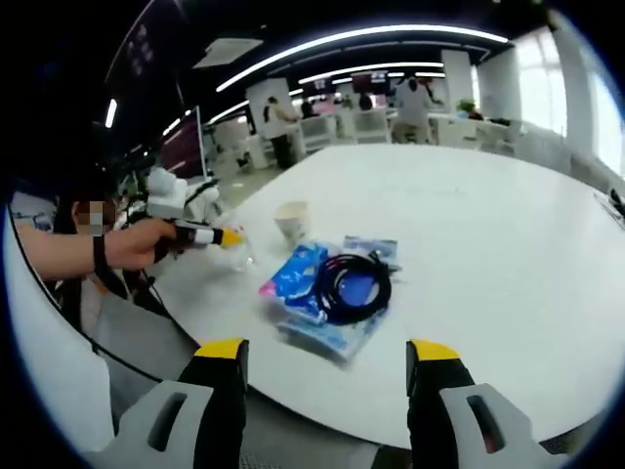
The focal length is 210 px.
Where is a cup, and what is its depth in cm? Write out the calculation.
Location: (285, 219)
Endpoints: (280, 229), (308, 214)
Apparent span = √((308 - 280)² + (229 - 214)²) = 32 px
Physical span ≈ 5.9 cm
Depth = focal length × physical span / apparent span = 210 × 5.9 / 32 = 38.7 cm
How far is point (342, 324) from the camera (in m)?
0.258
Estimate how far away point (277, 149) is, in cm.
312.2
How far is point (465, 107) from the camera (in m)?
2.285
